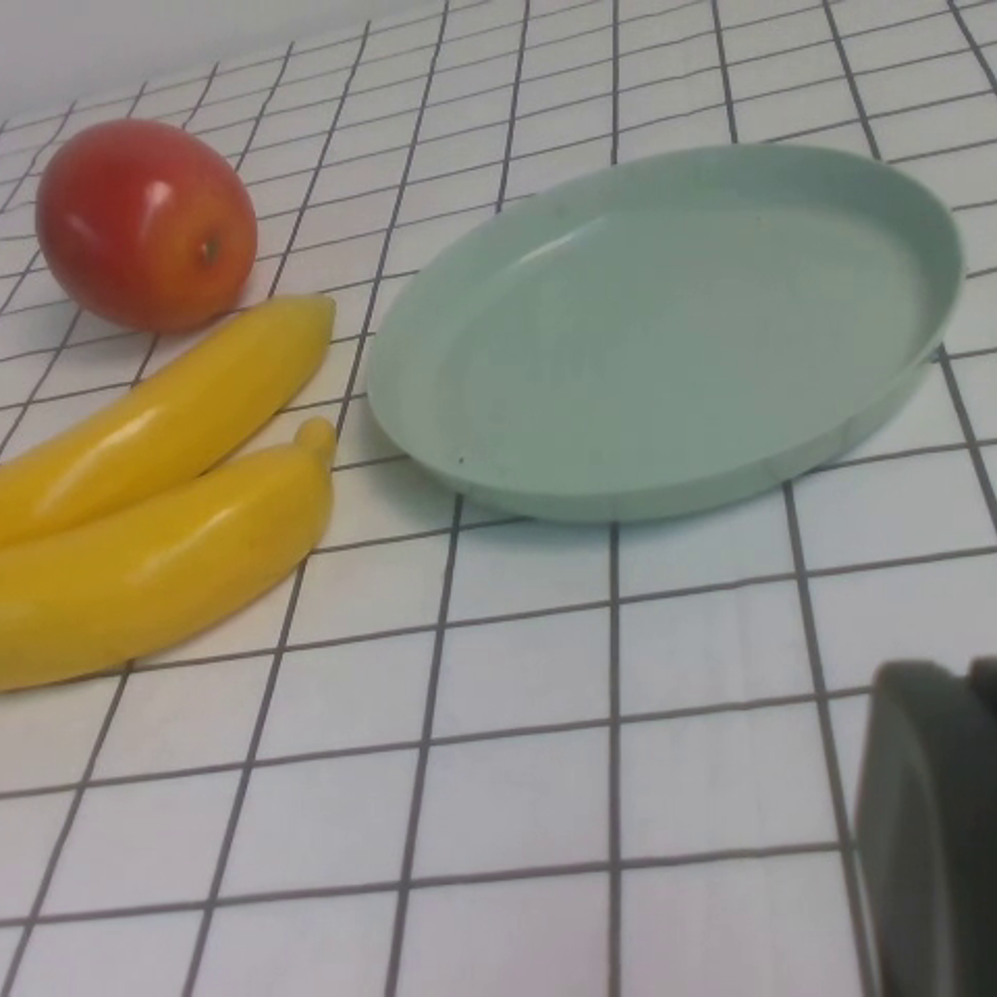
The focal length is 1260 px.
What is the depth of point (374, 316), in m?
0.477
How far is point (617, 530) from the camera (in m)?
0.352
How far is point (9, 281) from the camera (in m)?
0.600
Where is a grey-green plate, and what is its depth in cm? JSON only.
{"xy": [676, 331], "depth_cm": 40.7}
